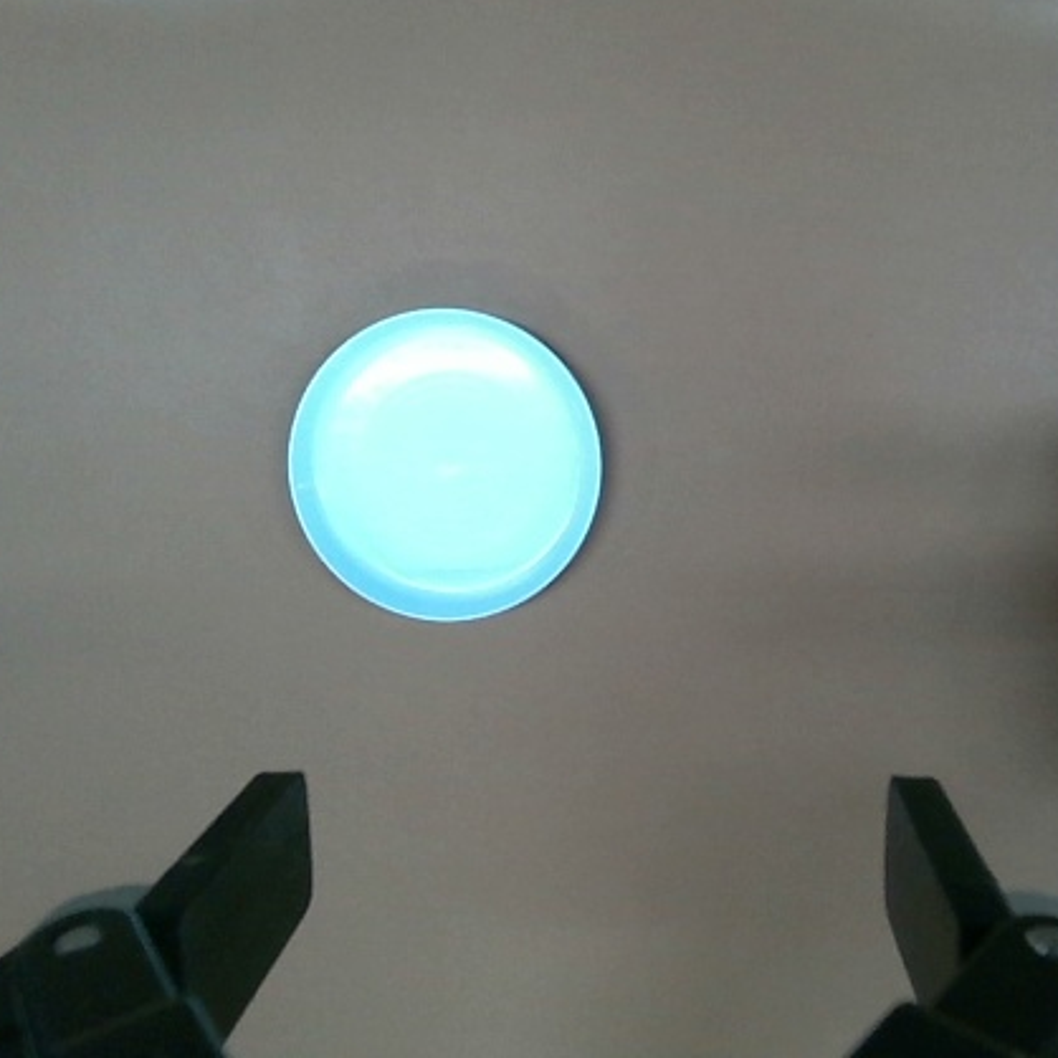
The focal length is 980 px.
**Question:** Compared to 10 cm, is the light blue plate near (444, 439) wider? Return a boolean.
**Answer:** True

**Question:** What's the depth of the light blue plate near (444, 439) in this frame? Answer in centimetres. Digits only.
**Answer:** 59.2

